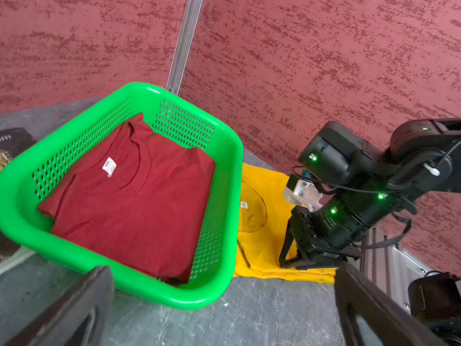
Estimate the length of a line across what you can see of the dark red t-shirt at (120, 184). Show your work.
True span ≈ 21.4 cm
Opposite edges: (74, 164), (202, 219)
Span in pixels = √((202 - 74)² + (219 - 164)²) = 139 px
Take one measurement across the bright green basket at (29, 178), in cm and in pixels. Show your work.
True span ≈ 27.0 cm
Opposite edges: (35, 144), (237, 229)
Span in pixels = √((237 - 35)² + (229 - 144)²) = 219 px
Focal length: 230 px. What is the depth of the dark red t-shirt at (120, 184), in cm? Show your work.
Depth = focal length · true span / span in pixels = 230 · 21.4 / 139 = 35.4 cm
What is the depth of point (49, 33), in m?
0.464
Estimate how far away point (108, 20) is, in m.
0.548
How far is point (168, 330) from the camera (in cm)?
28.3
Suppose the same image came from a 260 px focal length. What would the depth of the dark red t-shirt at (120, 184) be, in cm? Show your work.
Depth = focal length · true span / span in pixels = 260 · 21.4 / 139 = 40.0 cm
